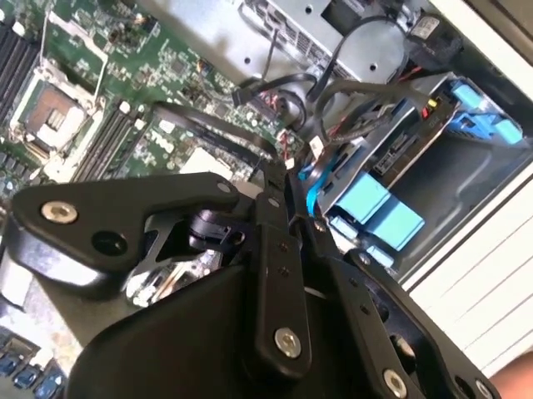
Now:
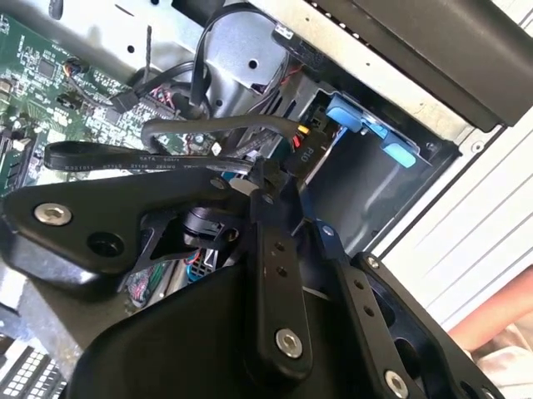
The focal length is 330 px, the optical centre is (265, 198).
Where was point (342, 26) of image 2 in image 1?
[485, 20]
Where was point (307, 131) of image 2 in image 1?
[435, 105]
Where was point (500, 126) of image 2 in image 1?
out of view
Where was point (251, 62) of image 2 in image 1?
[371, 66]
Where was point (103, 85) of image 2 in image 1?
[220, 84]
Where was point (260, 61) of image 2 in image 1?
[379, 65]
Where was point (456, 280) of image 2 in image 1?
[506, 315]
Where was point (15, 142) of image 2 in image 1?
[138, 121]
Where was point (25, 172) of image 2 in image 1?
[131, 151]
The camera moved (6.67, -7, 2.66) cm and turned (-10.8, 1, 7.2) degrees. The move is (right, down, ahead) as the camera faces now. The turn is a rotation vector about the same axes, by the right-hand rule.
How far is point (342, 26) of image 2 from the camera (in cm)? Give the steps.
Same point in image 1: (485, 20)
Lens distortion: small
Corrected for the turn = (485, 20) rotated by (10.8, -1, -7.2) degrees = (476, -99)
Parallax in x = 476 - 342 = 134 px
Pixels from centre = 476 - 265 = 211 px
Depth = (focal length * move right - pixels from centre * move ahead) / parallax = (330 * 6.67 - 211 * 2.66) / 134 = (2201.1 - 561.26) / 134 = 1639.84 / 134 = 12.2 cm
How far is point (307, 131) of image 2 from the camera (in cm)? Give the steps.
Same point in image 1: (435, 105)
Lens distortion: small
Corrected for the turn = (435, 105) rotated by (10.8, -1, -7.2) degrees = (423, 12)
Parallax in y = 12 - 131 = -119 px
Pixels from centre = 12 - 198 = -186 px
Depth = (focal length * move down - pixels from centre * move ahead) / parallax = (330 * (-7) - (-186) * 2.66) / (-119) = (-2310 - (-494.76)) / (-119) = -1815.24 / (-119) = 15.3 cm
